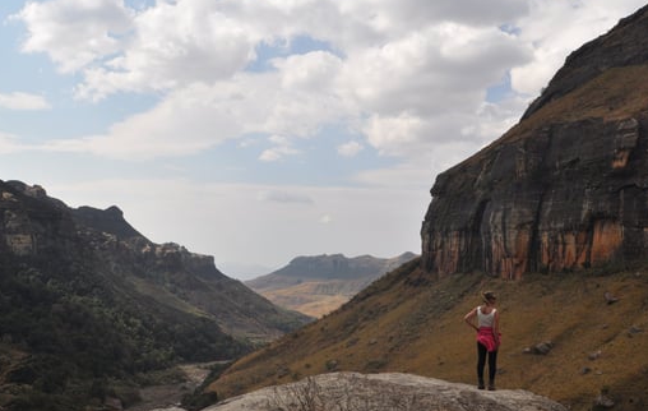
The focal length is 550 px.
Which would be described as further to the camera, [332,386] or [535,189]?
[535,189]

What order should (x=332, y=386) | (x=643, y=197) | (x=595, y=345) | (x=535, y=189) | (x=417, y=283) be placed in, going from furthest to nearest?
(x=417, y=283), (x=535, y=189), (x=643, y=197), (x=595, y=345), (x=332, y=386)

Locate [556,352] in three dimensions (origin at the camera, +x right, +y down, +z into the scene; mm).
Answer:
(18709, 11834, 43743)

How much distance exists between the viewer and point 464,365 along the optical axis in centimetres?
4738

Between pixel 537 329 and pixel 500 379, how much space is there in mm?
8082

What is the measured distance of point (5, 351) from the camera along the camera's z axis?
69221mm

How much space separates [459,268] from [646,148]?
28017 mm

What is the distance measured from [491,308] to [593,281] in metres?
43.5

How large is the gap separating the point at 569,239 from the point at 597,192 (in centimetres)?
546

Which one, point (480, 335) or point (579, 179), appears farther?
point (579, 179)

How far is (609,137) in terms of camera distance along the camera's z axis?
5351cm

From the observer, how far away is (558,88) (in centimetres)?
7554

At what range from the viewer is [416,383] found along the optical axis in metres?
11.7

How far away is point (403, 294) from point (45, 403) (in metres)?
47.3

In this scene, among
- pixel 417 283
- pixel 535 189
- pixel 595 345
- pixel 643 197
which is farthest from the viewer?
pixel 417 283

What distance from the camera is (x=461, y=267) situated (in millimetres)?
71586

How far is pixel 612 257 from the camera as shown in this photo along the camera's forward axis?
168ft

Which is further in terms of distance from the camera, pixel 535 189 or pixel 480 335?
pixel 535 189

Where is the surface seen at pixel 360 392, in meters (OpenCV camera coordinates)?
(0.74, 3.81, 11.18)

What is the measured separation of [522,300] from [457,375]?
13539mm

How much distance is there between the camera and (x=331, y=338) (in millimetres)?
76265

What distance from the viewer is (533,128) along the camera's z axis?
66693mm

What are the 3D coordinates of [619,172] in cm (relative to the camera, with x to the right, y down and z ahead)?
(2807, -309, 5176)
